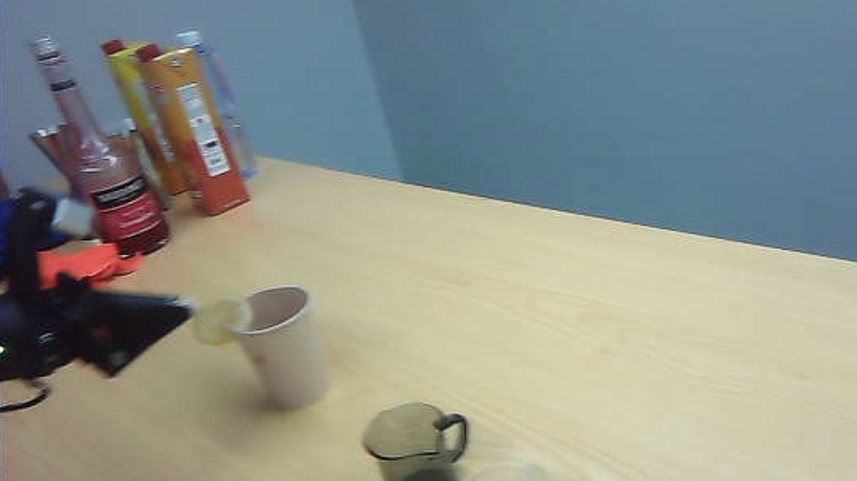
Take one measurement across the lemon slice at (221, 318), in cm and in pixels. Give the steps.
True span: about 3.5 cm
Edge pixels: (216, 301), (229, 341)
Apparent span = sqrt((229 - 216)^2 + (341 - 301)^2) = 42 px
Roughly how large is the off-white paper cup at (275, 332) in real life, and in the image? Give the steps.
True span: about 11.0 cm
Edge pixels: (264, 289), (295, 408)
Apparent span = sqrt((295 - 264)^2 + (408 - 289)^2) = 123 px
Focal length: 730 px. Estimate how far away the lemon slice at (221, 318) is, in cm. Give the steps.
Distance from the camera = focal length * true span / apparent span = 730 * 3.5 / 42 = 60.8 cm
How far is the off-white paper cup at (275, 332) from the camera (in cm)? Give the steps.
Distance from the camera = focal length * true span / apparent span = 730 * 11.0 / 123 = 65.3 cm
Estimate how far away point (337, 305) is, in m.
0.801
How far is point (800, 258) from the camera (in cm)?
73.4
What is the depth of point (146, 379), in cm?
73.5
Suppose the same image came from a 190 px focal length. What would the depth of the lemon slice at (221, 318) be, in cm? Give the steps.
Distance from the camera = focal length * true span / apparent span = 190 * 3.5 / 42 = 15.8 cm
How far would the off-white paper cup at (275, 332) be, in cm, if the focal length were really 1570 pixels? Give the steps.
Distance from the camera = focal length * true span / apparent span = 1570 * 11.0 / 123 = 140.4 cm
